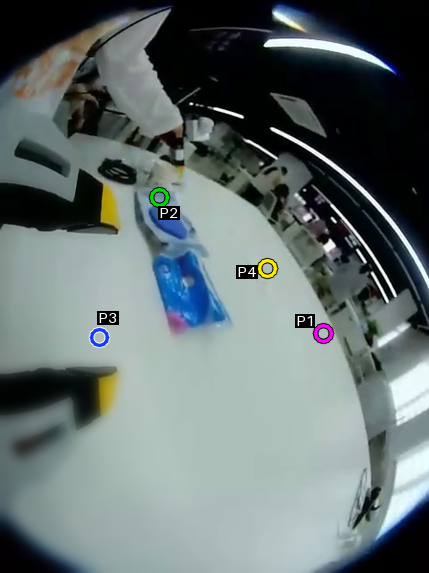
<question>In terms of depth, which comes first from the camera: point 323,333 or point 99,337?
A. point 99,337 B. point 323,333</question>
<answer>A.</answer>
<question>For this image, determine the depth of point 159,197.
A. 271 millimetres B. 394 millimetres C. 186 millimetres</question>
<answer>B.</answer>
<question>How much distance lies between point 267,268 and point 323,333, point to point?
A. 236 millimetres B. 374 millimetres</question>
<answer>B.</answer>
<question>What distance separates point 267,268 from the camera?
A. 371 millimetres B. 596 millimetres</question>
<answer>B.</answer>
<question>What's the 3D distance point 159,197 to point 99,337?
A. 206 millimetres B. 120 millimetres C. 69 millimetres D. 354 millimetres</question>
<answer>D.</answer>
